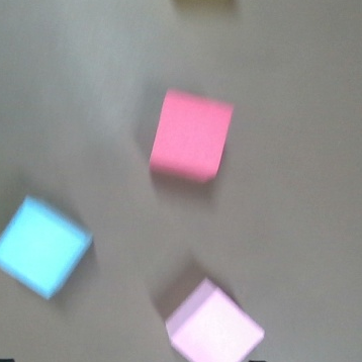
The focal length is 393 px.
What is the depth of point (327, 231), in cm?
40.8
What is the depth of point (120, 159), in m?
0.396
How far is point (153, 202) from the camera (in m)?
0.399
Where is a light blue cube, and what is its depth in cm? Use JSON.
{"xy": [41, 246], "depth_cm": 33.6}
